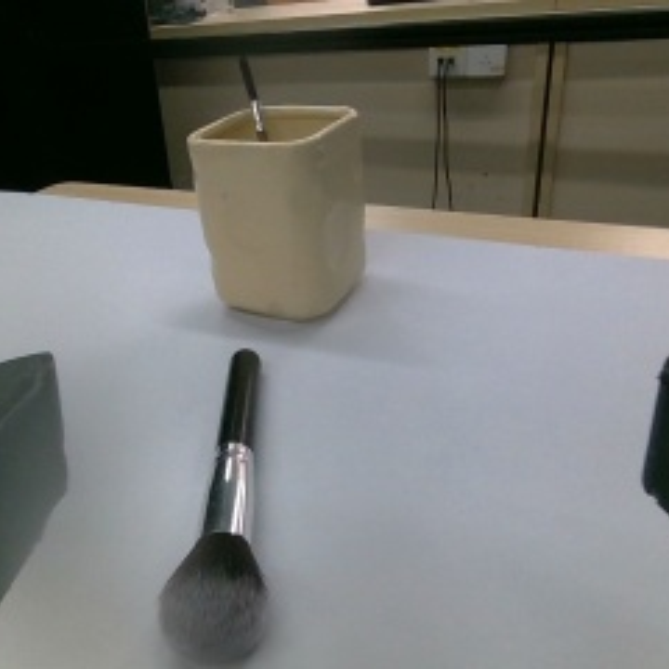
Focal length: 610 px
The thin brush located at x=246, y=73 and the silver ferrule located at x=229, y=491: which is further from the camera? the thin brush
